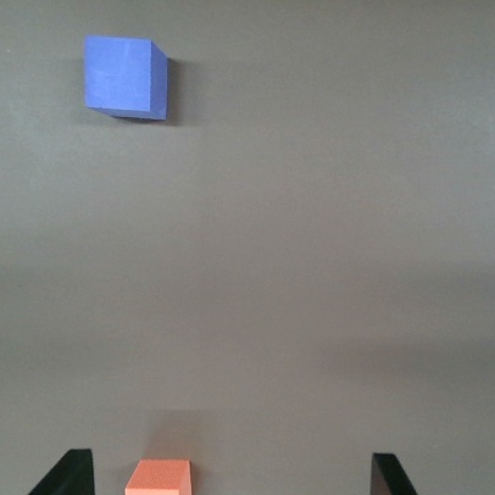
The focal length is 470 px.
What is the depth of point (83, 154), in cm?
49.0
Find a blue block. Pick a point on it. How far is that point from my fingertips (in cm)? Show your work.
Where the fingertips would meet: at (236, 461), depth ≈ 16.4 cm
Blue block: at (124, 67), depth ≈ 41.6 cm
Ahead = object depth - fingertip depth = 41.6 - 16.4 = 25.2 cm
Right of the fingertips ≈ -11.6 cm
Down from the fingertips ≈ -25.7 cm
Total distance = sqrt(ahead^2 + right^2 + down^2) = sqrt(25.2^2 + (-11.6)^2 + (-25.7)^2) = 37.8 cm
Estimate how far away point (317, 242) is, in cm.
50.5
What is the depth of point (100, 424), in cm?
56.1
